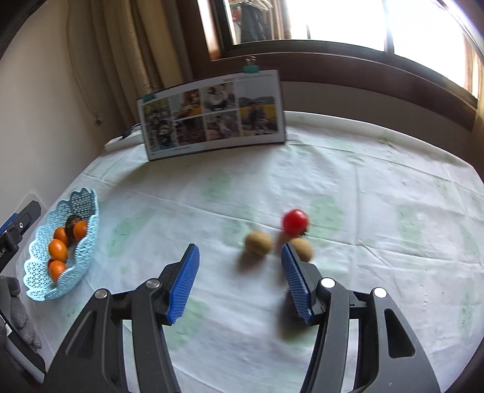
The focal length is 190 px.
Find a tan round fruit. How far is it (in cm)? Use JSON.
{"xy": [257, 243], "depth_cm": 17.0}
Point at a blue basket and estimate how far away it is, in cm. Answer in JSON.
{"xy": [81, 203], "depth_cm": 24.9}
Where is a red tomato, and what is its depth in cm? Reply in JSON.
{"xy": [295, 220], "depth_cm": 18.1}
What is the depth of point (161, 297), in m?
0.069
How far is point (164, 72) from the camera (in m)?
0.597
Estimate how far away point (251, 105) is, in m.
0.306
